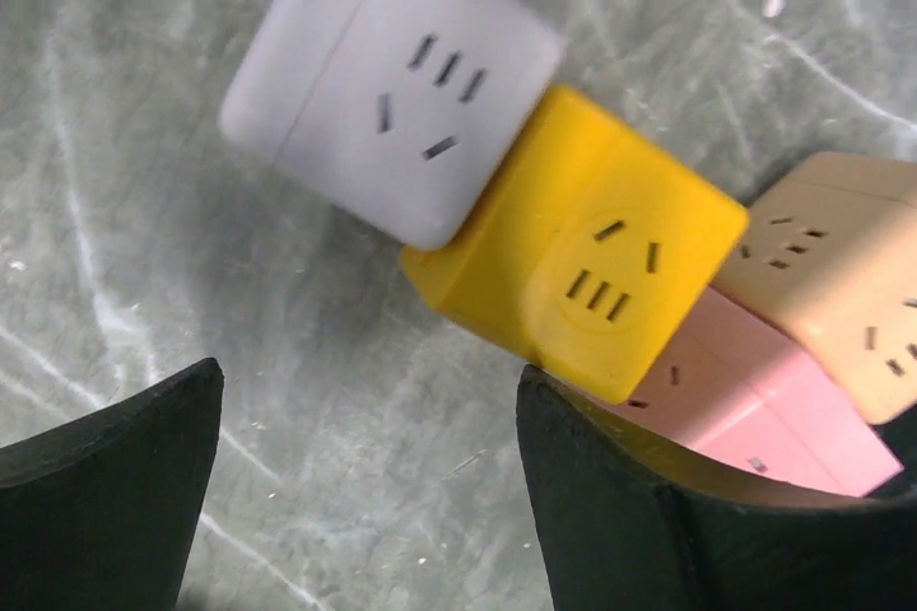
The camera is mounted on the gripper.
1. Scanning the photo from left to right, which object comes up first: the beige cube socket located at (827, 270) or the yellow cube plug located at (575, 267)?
the yellow cube plug
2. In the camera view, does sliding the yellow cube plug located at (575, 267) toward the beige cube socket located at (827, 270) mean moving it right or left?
right
